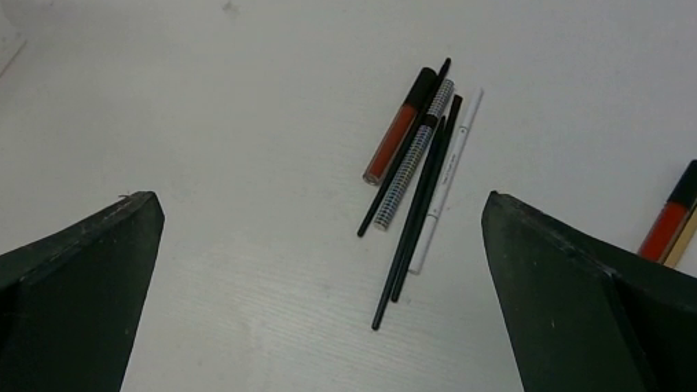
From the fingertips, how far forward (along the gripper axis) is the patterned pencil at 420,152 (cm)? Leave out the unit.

16

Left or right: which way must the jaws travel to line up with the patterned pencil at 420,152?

right

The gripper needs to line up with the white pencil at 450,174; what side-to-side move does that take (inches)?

right 4

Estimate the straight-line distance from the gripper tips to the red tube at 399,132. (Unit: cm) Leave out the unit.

25

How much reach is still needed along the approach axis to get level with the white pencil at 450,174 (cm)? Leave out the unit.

14

